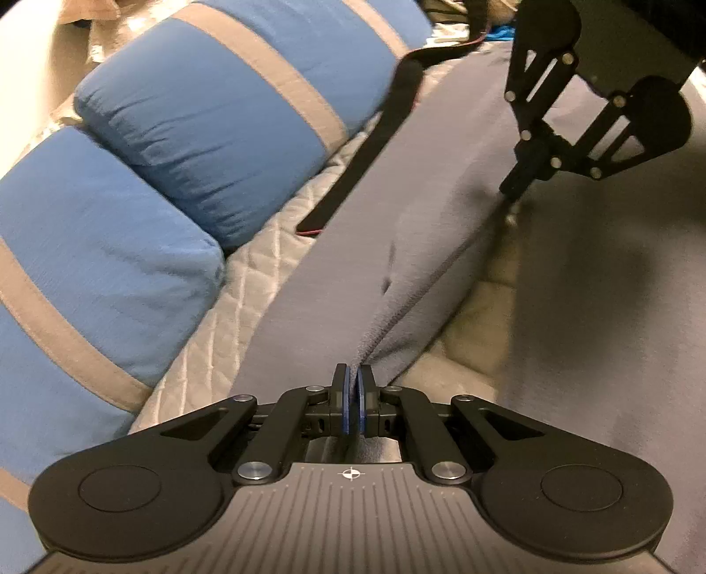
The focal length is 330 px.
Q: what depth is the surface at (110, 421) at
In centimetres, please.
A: Looks like 27 centimetres.
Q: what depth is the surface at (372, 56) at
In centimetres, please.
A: Looks like 40 centimetres.
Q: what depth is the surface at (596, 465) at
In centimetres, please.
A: Looks like 5 centimetres.
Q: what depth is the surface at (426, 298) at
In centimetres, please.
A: Looks like 19 centimetres.
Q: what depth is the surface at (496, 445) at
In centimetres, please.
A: Looks like 6 centimetres.
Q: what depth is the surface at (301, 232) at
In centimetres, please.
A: Looks like 33 centimetres.
